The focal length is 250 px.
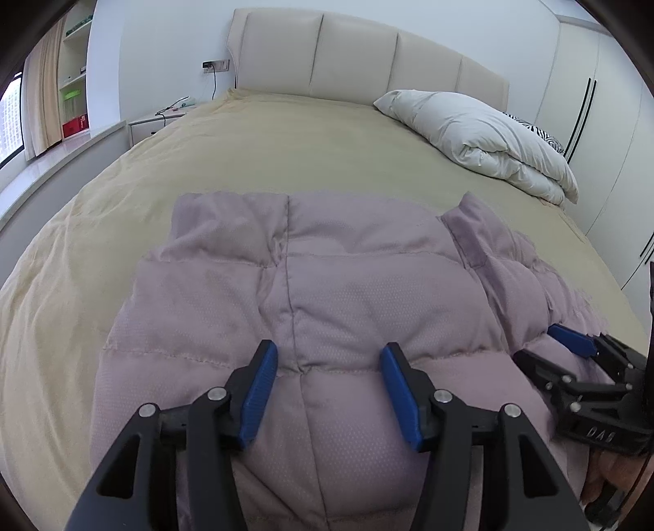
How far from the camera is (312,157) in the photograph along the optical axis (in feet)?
1.526

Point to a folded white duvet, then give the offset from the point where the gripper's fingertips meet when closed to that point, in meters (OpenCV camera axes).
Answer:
(482,138), offset (0.509, -0.496, 0.473)

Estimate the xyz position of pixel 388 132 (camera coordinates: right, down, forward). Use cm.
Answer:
(24.4, -56.9, 82.2)

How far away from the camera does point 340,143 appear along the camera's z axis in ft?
1.873

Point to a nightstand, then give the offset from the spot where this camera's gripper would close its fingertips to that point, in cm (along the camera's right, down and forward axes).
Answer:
(155,122), offset (-109.4, -106.0, 98.6)

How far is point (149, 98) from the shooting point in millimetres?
1114

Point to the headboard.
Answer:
(347,53)

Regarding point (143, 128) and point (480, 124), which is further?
point (143, 128)

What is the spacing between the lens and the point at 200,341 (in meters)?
0.109

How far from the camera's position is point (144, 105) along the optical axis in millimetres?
1122

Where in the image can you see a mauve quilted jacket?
[327, 294]

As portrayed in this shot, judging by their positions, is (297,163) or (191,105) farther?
(191,105)

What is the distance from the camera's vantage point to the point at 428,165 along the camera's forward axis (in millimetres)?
607

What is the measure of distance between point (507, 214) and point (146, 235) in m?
0.746

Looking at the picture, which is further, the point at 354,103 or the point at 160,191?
the point at 354,103

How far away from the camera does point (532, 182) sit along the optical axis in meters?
0.685

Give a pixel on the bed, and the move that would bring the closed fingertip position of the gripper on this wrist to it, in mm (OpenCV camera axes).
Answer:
(285, 138), offset (-94, -378, 404)

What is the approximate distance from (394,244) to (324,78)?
5.206 feet

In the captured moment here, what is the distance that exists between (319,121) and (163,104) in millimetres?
1476

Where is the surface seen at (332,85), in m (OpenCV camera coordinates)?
(0.048, -1.199, 1.204)

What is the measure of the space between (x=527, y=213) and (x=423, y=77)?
3.795ft

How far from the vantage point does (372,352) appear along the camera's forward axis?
0.375 feet
